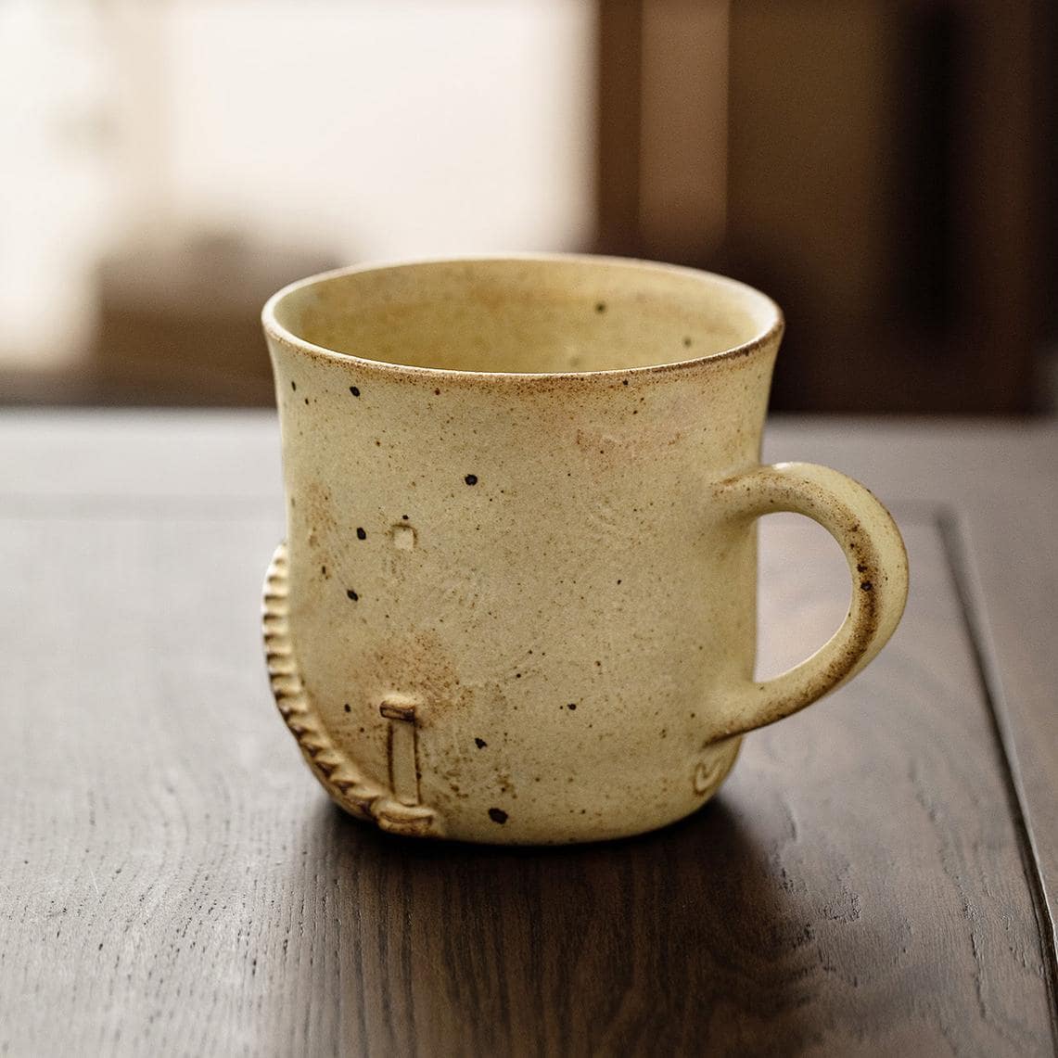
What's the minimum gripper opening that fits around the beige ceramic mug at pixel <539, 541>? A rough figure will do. Roughly 4 in.
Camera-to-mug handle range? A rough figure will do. Close to 16 in.
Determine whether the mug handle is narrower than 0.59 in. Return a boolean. false
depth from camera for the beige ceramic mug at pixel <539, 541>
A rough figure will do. Somewhere near 16 in.
